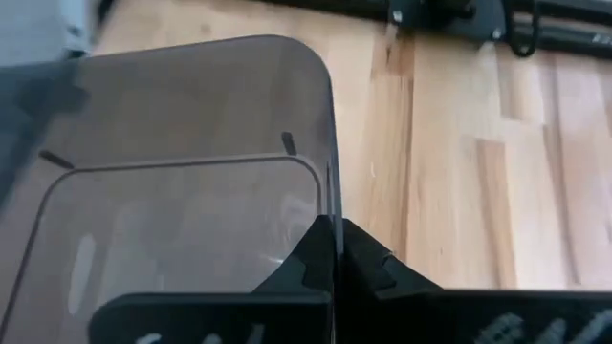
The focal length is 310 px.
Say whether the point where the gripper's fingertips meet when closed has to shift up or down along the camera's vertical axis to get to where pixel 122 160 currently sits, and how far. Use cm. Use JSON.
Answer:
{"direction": "up", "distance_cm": 3.0}

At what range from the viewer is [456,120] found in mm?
316

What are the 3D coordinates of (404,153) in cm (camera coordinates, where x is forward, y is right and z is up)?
(29.9, 9.9, 2.0)

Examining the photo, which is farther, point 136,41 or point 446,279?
point 136,41

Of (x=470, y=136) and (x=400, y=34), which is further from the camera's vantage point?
(x=400, y=34)

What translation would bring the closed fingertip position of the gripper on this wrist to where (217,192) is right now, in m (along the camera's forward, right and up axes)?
(0.138, -0.079, 0.004)

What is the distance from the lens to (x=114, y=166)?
0.863 feet

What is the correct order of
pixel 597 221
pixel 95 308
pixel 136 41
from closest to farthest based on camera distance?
pixel 95 308
pixel 597 221
pixel 136 41

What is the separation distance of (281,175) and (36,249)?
0.208 metres

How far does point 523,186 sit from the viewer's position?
29.2cm

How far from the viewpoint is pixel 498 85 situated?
336mm

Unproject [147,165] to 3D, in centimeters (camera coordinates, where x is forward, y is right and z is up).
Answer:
(26.0, -13.1, 0.7)

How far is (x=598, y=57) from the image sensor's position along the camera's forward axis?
358 millimetres

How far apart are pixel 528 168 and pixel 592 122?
0.102 metres

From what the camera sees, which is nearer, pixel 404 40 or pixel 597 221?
pixel 597 221

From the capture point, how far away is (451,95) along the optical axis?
32.8 centimetres

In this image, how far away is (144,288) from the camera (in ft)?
0.773

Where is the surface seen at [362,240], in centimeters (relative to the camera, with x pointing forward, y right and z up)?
(8.4, 1.6, -1.8)

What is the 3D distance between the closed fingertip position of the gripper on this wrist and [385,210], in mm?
179

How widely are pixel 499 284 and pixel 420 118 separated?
0.548ft

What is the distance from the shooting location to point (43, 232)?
0.252 metres

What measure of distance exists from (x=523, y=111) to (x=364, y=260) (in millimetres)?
345

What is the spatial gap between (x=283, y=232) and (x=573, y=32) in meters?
0.405

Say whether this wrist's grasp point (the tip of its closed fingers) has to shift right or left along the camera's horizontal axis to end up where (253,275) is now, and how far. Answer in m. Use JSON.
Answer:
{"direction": "left", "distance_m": 0.047}

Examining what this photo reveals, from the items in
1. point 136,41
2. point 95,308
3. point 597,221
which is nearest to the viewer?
point 95,308

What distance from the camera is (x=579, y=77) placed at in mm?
346

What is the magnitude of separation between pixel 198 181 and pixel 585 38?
45.0 centimetres
